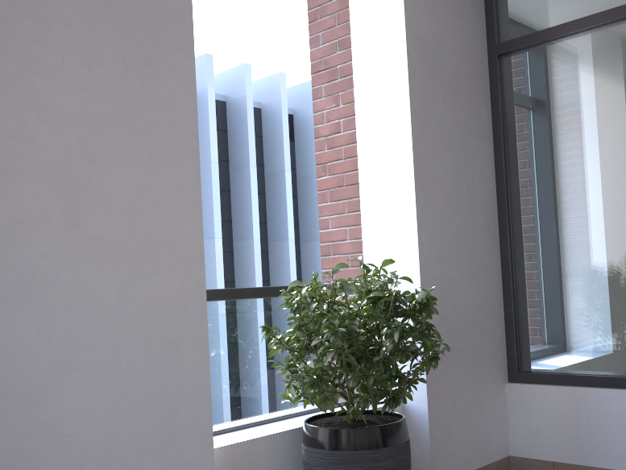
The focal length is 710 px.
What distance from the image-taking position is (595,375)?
3.67 metres

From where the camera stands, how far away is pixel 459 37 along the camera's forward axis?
3925 mm

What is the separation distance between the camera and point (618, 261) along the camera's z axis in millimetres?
3614

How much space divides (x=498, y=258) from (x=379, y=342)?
1.29 meters

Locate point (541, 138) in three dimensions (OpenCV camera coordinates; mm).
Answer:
(1242, -525, 3920)

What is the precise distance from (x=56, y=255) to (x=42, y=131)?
373 millimetres

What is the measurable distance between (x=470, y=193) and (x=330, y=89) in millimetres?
939

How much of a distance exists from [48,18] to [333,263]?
2.06 meters

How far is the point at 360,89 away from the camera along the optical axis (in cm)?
375

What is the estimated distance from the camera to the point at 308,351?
109 inches

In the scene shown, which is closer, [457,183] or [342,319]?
[342,319]

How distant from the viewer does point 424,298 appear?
265cm

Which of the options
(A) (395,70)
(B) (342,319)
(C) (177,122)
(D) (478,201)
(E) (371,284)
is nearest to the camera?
(C) (177,122)

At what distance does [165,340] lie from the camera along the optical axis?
7.83 feet

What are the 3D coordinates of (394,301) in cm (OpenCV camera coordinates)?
(31, 26, 276)

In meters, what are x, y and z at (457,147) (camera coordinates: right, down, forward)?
(0.76, -0.46, 3.81)

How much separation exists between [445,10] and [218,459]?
257 cm

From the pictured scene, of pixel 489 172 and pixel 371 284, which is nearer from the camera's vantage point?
pixel 371 284

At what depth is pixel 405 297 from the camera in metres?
2.72

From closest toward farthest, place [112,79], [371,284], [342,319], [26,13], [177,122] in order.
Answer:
[26,13], [112,79], [177,122], [342,319], [371,284]

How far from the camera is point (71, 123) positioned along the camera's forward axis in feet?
7.27

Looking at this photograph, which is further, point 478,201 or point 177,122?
point 478,201

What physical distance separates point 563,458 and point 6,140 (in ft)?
10.2
